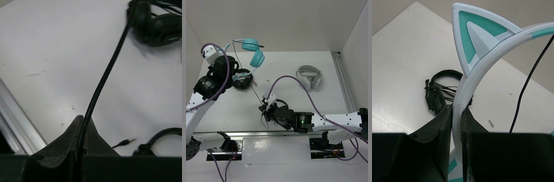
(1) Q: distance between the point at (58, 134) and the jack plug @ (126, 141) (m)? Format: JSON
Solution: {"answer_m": 0.130}
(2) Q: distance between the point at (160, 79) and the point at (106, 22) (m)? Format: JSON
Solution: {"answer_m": 0.207}
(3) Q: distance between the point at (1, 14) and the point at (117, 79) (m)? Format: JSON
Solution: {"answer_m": 0.379}
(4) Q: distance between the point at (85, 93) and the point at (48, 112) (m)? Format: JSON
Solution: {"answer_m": 0.087}
